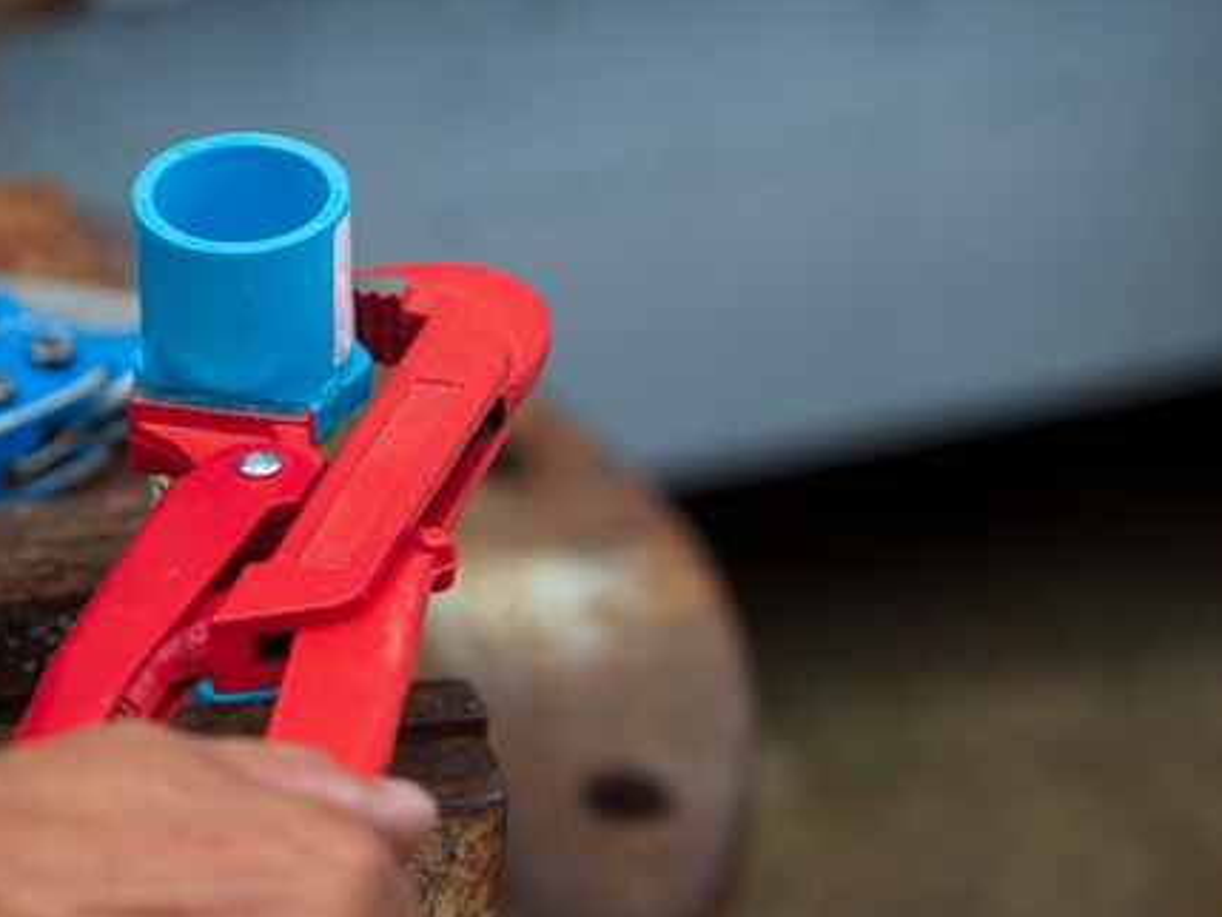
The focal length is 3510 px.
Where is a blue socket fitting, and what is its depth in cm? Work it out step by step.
Position in the image: (249, 277)
Edges: (215, 135), (320, 439)
Span in pixels = √((320 - 215)² + (439 - 135)²) = 322 px
Actual span ≈ 5.8 cm
Distance = focal length × actual span / span in pixels = 3510 × 5.8 / 322 = 63.2 cm
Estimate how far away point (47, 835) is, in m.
0.530
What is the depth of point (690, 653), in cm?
86.6
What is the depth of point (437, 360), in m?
0.654
